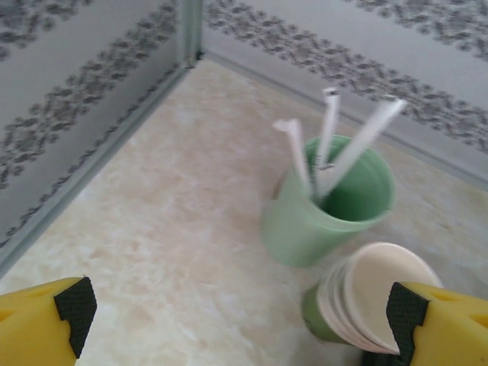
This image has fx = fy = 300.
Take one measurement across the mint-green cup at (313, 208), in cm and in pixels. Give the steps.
Actual size ≈ 18.0 cm
Opposite edges: (263, 241), (385, 163)
Apparent size = √((385 − 263)² + (241 − 163)²) = 145 px
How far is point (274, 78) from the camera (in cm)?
59.0
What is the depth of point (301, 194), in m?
0.284
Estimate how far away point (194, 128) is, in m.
0.494
